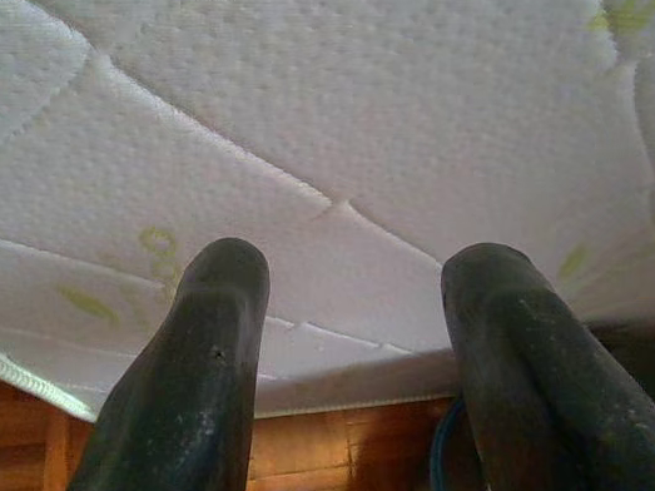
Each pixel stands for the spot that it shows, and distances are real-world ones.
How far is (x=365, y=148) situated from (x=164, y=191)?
0.077m

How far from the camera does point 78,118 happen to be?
0.153m

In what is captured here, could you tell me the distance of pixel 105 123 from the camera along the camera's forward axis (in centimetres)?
15.7

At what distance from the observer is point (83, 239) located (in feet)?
0.695

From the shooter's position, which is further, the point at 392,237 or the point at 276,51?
the point at 392,237

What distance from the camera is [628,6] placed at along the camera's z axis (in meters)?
0.146

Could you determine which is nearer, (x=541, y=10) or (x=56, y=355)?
(x=541, y=10)

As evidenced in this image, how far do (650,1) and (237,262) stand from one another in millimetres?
142

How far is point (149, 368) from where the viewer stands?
0.209 feet

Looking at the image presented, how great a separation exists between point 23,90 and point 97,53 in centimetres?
2.7

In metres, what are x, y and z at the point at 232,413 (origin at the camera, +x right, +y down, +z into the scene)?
(-0.012, 0.021, 0.064)

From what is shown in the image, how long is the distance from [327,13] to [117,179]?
0.319 ft

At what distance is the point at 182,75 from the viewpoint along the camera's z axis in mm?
145

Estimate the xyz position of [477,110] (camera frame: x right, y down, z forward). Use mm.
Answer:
(52, -46, 176)

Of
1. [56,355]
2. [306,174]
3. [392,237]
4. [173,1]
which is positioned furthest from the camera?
[56,355]

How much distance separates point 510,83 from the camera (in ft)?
0.545

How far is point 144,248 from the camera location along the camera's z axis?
0.224m

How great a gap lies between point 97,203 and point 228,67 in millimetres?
84

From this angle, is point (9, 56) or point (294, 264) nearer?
point (9, 56)

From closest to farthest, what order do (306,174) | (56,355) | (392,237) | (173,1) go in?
(173,1) < (306,174) < (392,237) < (56,355)

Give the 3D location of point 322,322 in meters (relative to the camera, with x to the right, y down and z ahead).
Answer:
(-0.003, 0.050, 0.333)

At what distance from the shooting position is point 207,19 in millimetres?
130

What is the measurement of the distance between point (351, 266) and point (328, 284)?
2.3cm
